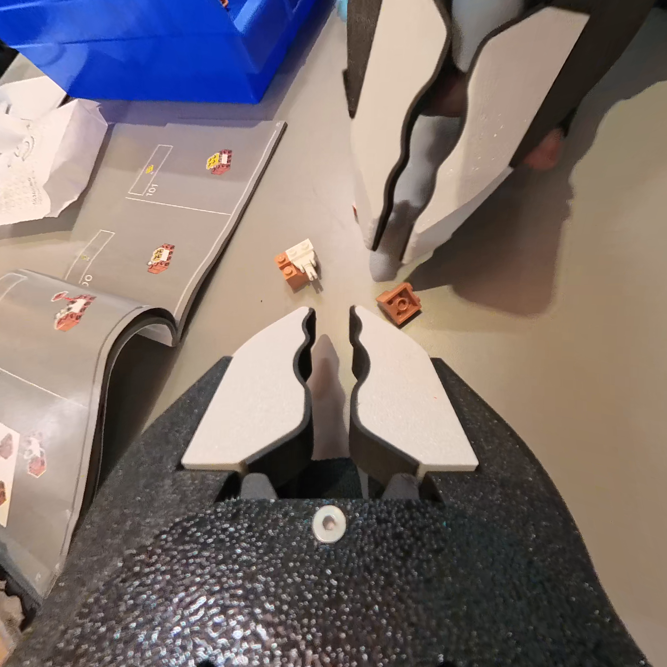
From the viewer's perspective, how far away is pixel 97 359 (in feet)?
0.478

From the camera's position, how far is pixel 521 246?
153 mm

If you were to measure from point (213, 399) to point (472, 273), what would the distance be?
14.4 cm

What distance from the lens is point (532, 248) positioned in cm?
15.1

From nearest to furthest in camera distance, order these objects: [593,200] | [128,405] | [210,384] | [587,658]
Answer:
[587,658], [210,384], [593,200], [128,405]

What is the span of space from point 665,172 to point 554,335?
11.0 centimetres

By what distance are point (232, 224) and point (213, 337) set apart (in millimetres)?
84

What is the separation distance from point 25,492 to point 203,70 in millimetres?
321

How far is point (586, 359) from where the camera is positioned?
5.09 inches

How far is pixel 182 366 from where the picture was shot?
0.584ft

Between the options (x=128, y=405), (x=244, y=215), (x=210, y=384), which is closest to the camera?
(x=210, y=384)

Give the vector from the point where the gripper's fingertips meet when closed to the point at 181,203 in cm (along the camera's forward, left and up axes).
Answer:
(8.0, 12.0, 9.2)

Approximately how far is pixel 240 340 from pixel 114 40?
27.9 cm

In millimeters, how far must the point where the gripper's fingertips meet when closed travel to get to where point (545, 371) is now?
105

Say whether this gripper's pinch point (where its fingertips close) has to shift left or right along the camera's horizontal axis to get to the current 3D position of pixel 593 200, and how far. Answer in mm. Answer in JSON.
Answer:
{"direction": "right", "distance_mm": 141}

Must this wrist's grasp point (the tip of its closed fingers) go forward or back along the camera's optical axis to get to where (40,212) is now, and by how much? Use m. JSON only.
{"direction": "forward", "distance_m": 0.100}

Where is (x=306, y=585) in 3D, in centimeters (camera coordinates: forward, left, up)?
(4.2, 0.4, -3.8)

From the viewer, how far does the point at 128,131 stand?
0.276 meters

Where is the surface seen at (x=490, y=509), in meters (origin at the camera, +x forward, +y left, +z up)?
(0.055, -0.031, -0.034)

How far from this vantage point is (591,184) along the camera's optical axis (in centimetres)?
15.4

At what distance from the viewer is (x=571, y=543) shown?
0.050 metres

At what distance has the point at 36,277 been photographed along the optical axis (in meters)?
0.188

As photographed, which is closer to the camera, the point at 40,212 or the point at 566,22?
the point at 566,22

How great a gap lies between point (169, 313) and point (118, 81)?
27.8 cm

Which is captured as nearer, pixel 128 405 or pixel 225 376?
pixel 225 376

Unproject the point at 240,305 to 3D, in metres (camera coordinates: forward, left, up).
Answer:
(0.183, 0.061, 0.018)

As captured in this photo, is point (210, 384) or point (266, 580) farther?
point (210, 384)
